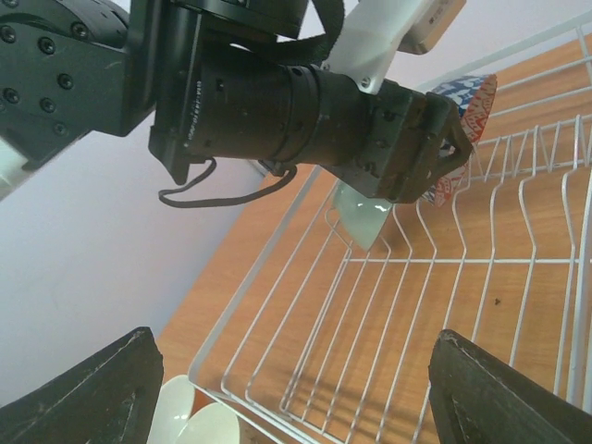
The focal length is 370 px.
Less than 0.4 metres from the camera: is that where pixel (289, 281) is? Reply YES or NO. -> NO
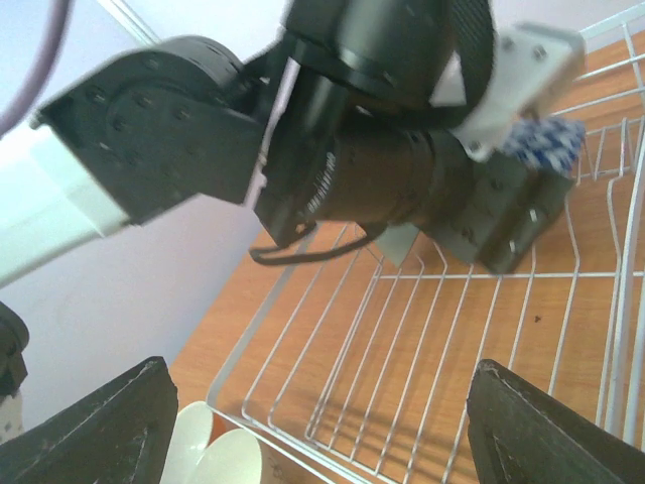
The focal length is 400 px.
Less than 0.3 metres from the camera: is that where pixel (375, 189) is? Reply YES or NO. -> YES
